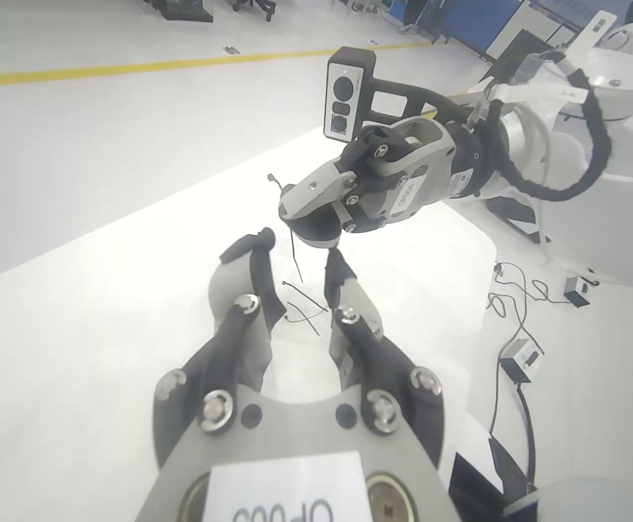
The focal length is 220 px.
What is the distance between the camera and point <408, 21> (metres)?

4.264

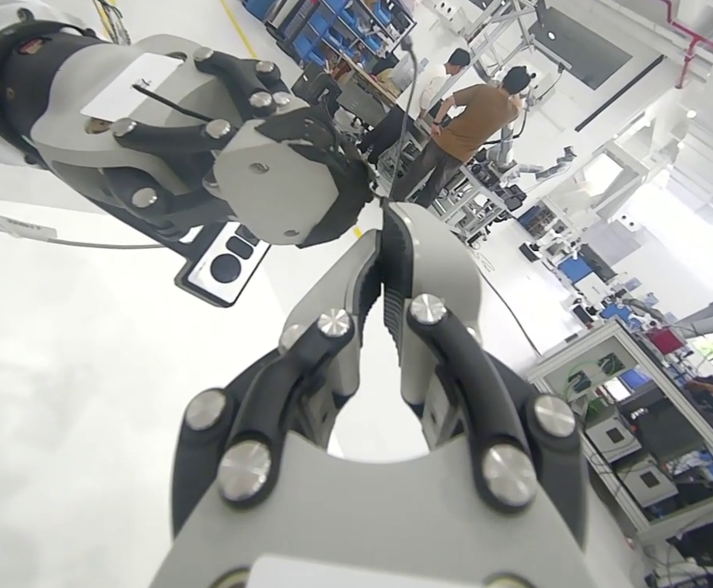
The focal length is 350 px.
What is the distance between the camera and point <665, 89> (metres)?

4.446

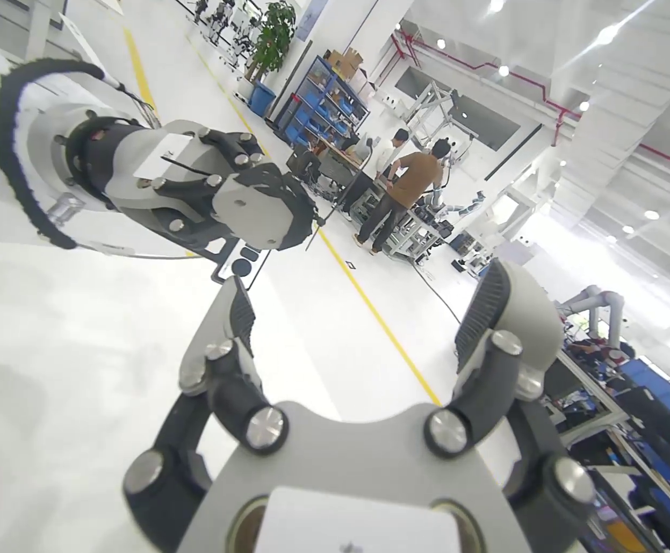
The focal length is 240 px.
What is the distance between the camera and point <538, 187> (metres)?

5.286

